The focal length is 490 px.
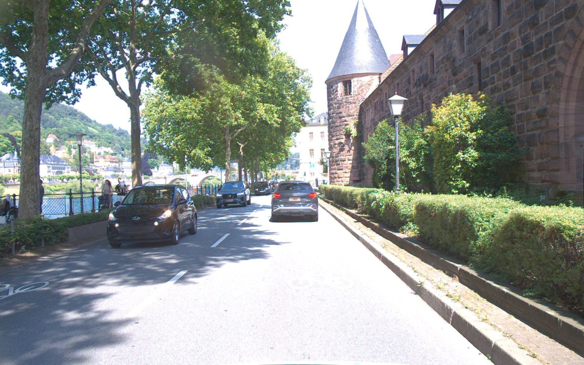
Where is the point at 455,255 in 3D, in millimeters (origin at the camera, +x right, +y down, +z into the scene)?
(2416, 1095, 7459)

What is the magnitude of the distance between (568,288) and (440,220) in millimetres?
3525

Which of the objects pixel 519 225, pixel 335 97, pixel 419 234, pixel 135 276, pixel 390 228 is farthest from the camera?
pixel 335 97

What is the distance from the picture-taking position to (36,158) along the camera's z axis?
15311 millimetres

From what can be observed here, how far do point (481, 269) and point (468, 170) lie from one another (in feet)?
41.1

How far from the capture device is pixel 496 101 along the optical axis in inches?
729

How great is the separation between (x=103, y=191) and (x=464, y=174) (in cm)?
1716

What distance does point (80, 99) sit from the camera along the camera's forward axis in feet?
100

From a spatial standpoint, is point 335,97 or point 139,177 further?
point 335,97

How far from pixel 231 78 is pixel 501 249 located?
29.3 metres

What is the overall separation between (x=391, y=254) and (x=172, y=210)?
20.1ft

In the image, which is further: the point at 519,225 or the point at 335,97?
the point at 335,97

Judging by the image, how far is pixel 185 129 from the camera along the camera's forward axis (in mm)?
49817

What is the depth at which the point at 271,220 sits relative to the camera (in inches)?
755

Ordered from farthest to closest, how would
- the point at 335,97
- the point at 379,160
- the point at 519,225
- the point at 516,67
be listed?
the point at 335,97 > the point at 379,160 > the point at 516,67 > the point at 519,225

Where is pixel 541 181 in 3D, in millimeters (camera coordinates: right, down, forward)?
(8087, 46, 16202)

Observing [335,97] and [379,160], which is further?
[335,97]

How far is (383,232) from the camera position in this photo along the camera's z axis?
12.4m

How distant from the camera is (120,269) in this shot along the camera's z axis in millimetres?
8998

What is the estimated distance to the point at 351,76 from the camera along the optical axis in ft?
167

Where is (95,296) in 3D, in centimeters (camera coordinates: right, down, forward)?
(-282, 156, 687)

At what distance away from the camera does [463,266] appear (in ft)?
21.8

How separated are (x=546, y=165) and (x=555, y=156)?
62 centimetres
